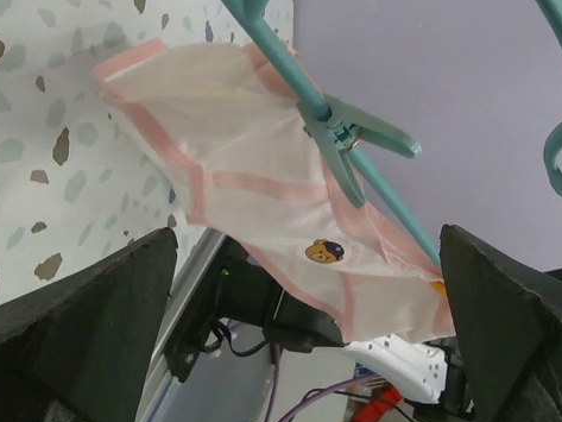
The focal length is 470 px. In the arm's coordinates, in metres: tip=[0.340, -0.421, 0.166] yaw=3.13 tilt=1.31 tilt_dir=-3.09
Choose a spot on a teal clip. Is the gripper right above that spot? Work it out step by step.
Teal clip: pixel (335, 124)
Spot straight below the gripper: left of the image
Error right in the image ≈ 0.036 m
Error up in the image ≈ 0.015 m
Image right, in the arm's axes = (cos(yaw), sin(yaw)) = (cos(3.13), sin(3.13)) = (-1.000, 0.012)
Image up, in the arm's axes = (-sin(yaw), cos(yaw)) = (-0.012, -1.000)
Move = error right · image right + error up · image up = 0.036 · (-1.000, 0.012) + 0.015 · (-0.012, -1.000) = (-0.036, -0.015) m
Goal = tip + move = (0.340, -0.421) + (-0.036, -0.015) = (0.304, -0.436) m
Length of the move = √((-0.036)² + (-0.015)²) = 0.039 m
Lined up (within 0.02 m)? 0.039 ≥ 0.02, so no
